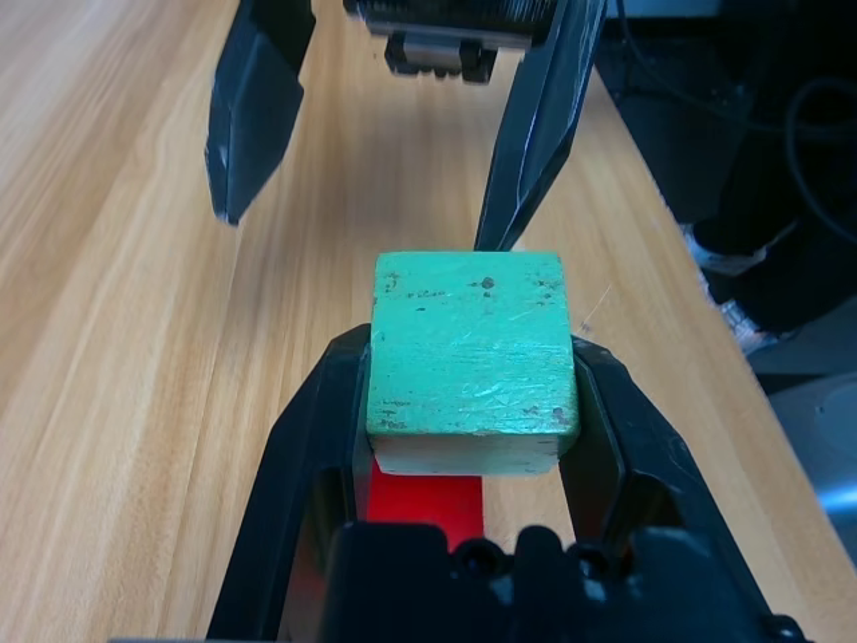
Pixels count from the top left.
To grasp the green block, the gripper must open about 4 centimeters.
